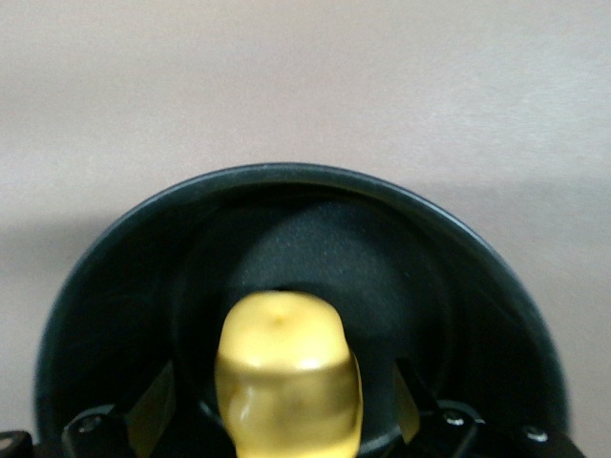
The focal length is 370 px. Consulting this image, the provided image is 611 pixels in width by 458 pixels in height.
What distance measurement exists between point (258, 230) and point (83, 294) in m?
0.086

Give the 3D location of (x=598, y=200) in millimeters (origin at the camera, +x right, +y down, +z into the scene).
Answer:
(140, -14, 177)

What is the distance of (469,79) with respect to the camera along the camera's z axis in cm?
17.5

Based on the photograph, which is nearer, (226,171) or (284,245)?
(226,171)

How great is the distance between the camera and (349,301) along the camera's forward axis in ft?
0.615

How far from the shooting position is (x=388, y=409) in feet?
0.638

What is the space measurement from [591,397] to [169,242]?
225mm

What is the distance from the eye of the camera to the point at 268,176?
103 mm

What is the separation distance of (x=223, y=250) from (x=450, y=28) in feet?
0.509

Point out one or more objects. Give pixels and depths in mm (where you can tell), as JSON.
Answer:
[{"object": "yellow potato", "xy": [286, 372], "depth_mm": 150}, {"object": "pot", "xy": [477, 277]}]

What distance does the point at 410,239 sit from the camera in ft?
0.589

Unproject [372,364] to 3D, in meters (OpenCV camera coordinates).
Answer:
(0.034, 0.069, 0.191)

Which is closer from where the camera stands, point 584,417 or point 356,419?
point 356,419

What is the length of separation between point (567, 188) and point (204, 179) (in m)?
0.171

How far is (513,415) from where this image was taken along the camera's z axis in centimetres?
12.7

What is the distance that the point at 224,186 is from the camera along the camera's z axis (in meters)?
0.106

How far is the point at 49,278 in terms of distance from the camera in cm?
20.7
